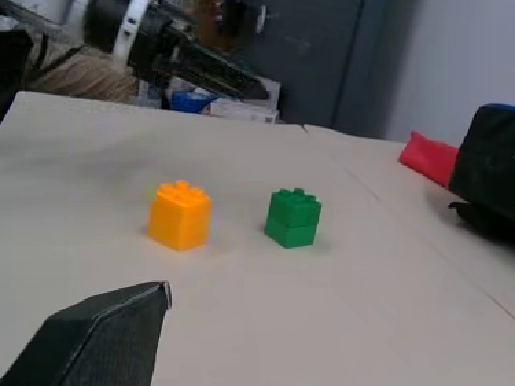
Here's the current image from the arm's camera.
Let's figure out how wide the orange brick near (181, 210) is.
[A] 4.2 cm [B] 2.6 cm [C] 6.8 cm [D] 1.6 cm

A

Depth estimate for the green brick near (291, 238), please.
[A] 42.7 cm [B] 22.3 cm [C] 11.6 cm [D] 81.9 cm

A

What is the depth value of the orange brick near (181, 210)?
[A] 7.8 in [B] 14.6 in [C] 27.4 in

B

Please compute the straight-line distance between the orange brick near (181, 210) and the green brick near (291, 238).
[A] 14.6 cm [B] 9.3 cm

B

